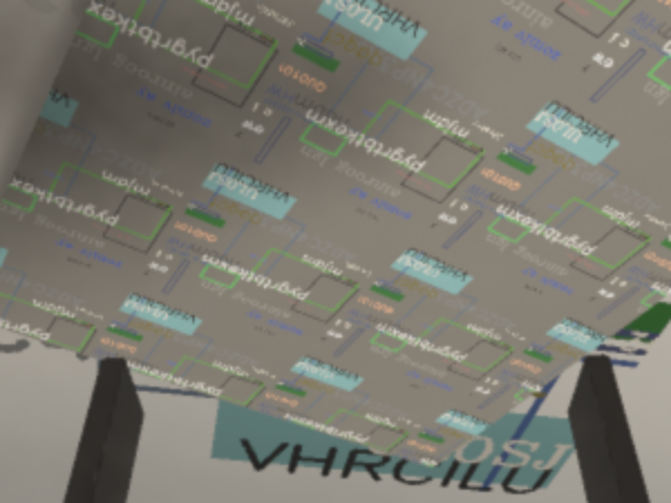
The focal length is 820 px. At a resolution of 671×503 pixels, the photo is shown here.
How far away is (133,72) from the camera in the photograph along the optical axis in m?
0.17

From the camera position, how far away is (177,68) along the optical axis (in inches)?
6.74

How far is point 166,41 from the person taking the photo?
167 millimetres

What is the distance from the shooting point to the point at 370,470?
1.020ft

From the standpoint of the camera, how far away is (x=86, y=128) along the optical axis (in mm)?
183

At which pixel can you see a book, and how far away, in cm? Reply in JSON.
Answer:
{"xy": [455, 92], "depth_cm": 17.5}

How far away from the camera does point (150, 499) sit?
328 mm

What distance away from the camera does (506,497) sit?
0.33m

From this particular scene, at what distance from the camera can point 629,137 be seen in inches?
7.21
